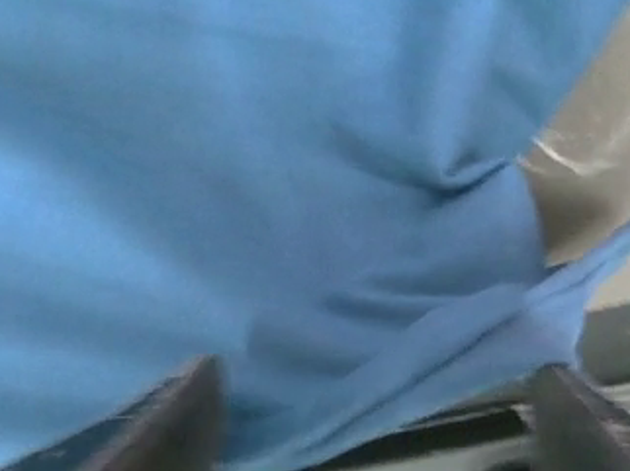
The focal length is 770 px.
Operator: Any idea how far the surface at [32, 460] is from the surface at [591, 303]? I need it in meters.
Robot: 0.190
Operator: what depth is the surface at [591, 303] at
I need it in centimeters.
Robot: 24.0
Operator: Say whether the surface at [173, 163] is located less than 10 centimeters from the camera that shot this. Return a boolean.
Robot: false
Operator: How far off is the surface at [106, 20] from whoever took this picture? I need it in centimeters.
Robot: 22.0
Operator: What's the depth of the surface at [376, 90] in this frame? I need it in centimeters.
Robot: 21.5
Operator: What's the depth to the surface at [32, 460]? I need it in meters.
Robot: 0.096
